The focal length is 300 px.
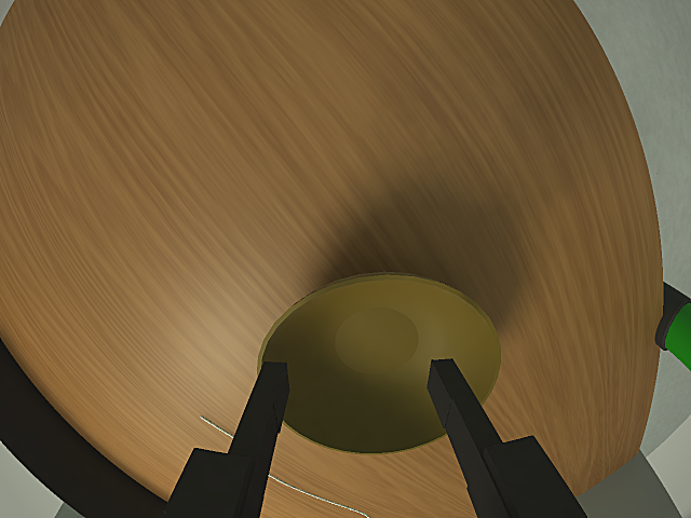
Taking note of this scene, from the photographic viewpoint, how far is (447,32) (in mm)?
166

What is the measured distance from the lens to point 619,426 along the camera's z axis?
13.14 inches

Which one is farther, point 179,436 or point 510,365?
point 179,436

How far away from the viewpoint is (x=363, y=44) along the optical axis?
173 millimetres

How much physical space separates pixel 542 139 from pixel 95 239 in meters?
0.423

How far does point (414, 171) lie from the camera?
8.04 inches

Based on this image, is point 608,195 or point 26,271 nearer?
point 608,195

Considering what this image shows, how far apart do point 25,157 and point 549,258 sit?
0.587 metres

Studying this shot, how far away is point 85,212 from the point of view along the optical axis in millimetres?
219

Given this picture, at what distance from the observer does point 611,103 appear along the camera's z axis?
169mm

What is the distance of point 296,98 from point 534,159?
18.9 centimetres

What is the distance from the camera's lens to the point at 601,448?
0.357 meters

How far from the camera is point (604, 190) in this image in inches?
7.81

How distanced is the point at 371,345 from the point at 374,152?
16.0cm

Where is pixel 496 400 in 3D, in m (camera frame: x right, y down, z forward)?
(0.172, 0.163, 0.284)

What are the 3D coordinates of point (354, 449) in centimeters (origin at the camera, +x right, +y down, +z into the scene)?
(0.8, 17.1, 23.0)

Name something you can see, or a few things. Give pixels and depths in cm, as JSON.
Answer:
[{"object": "bowl", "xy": [378, 359], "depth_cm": 25.7}]

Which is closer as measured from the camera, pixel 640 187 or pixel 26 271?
pixel 640 187
